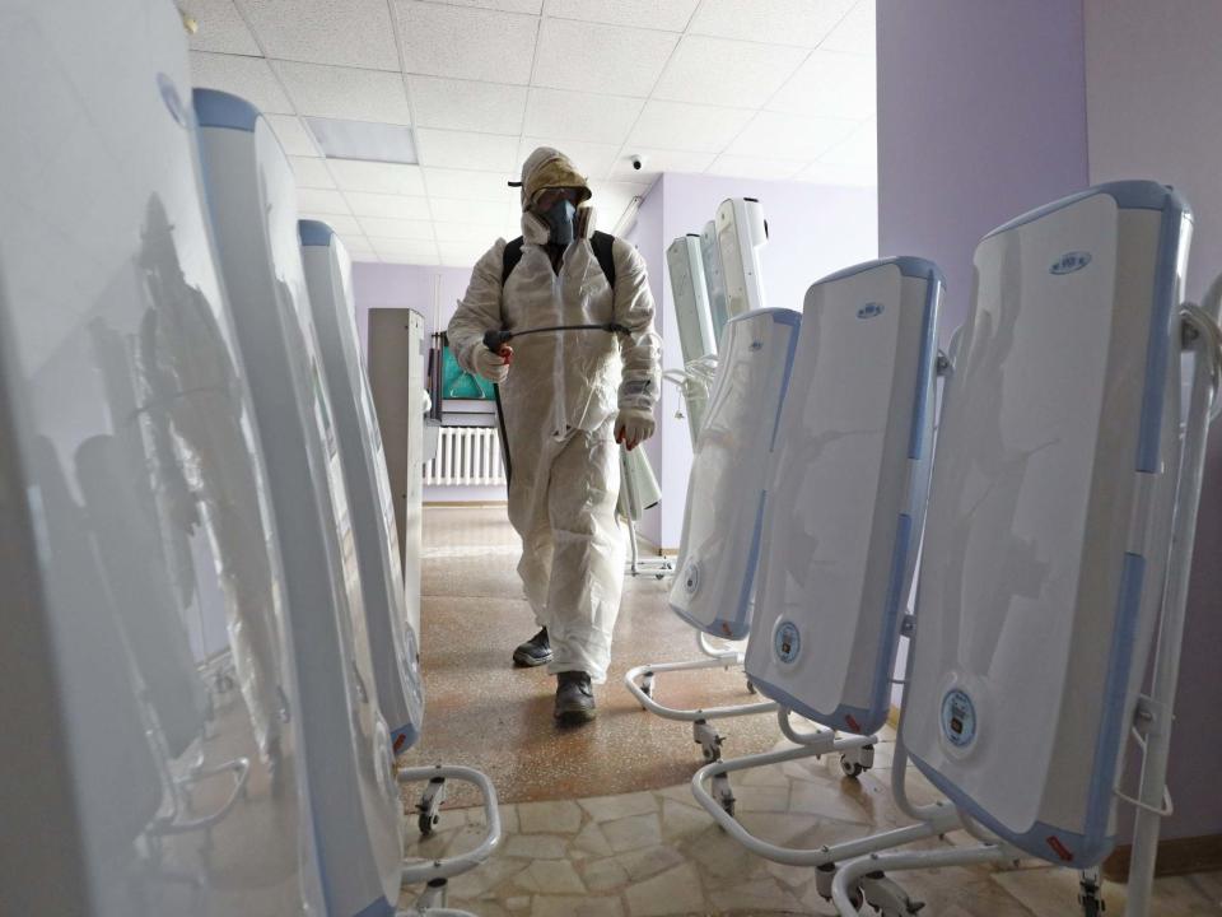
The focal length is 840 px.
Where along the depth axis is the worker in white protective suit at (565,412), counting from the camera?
approx. 259 cm
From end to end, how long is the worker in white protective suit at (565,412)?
approx. 178 cm
